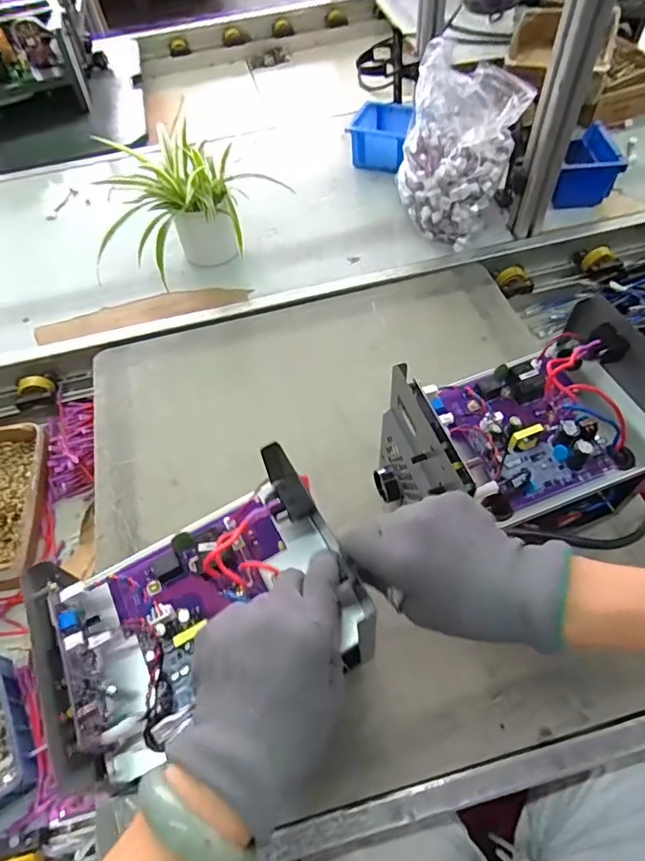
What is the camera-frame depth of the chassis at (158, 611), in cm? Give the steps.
Opposite edges: (49, 760), (365, 590)
Real size across the line of sight ~ 26.0 cm
Size in pixels = sqrt((365 - 49)**2 + (760 - 590)**2) = 359 px
Focal length ~ 510 px
Distance from the camera = focal length * real size / size in pixels = 510 * 26.0 / 359 = 36.9 cm
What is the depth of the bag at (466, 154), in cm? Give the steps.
Opposite edges: (490, 65), (428, 238)
Real size across the line of sight ~ 27.3 cm
Size in pixels = sqrt((490 - 428)**2 + (238 - 65)**2) = 184 px
Distance from the camera = focal length * real size / size in pixels = 510 * 27.3 / 184 = 75.7 cm
